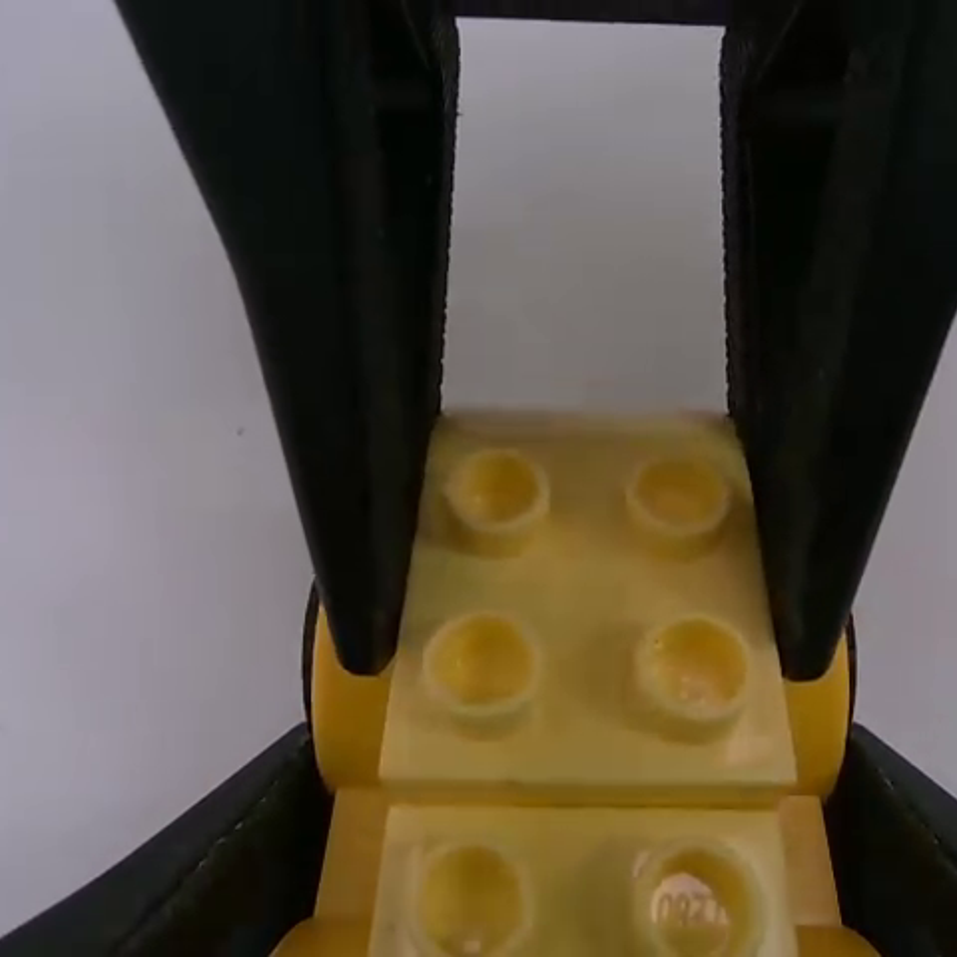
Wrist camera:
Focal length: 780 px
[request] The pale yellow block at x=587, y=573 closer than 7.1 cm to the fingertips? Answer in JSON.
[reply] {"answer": true}
